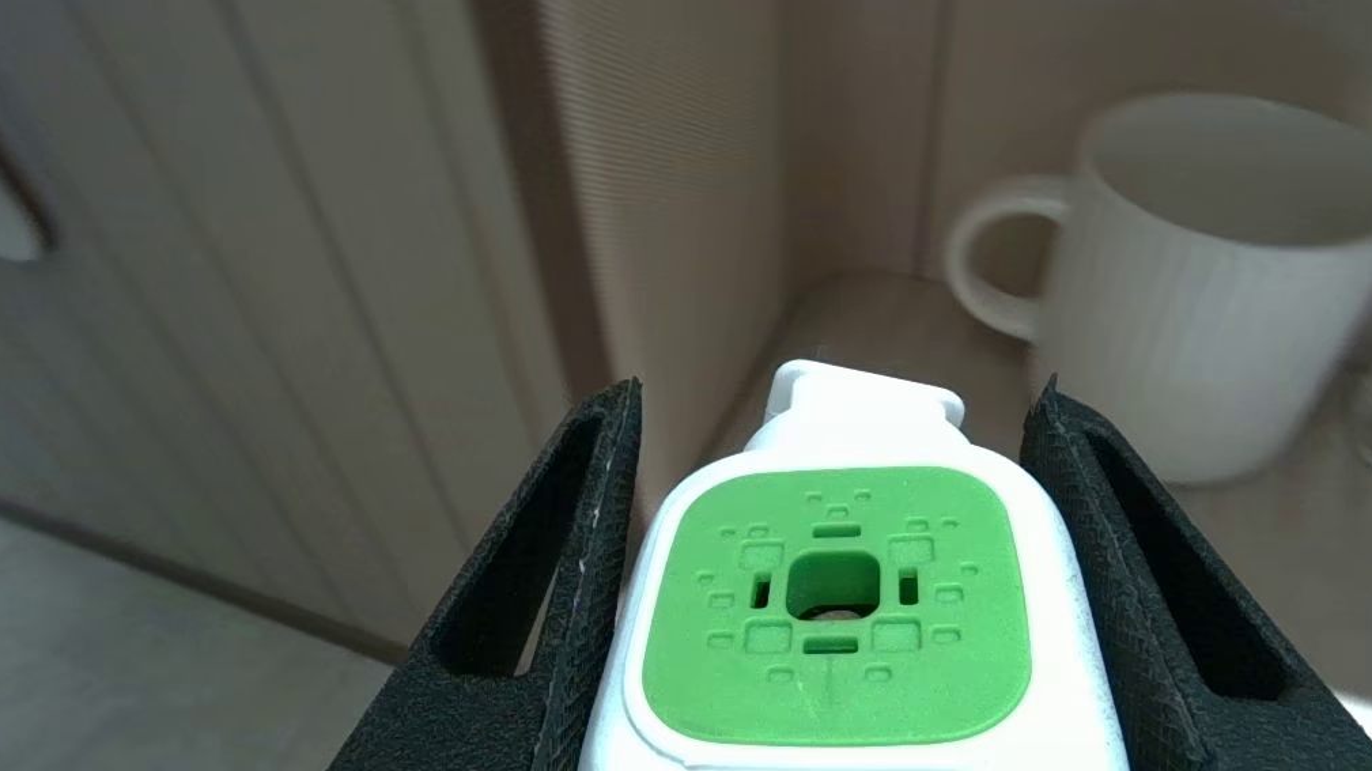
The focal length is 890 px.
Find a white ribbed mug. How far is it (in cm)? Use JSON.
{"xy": [1236, 211], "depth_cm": 28.2}
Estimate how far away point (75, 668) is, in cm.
113.4
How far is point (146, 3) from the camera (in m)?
0.50
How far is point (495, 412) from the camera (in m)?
0.67
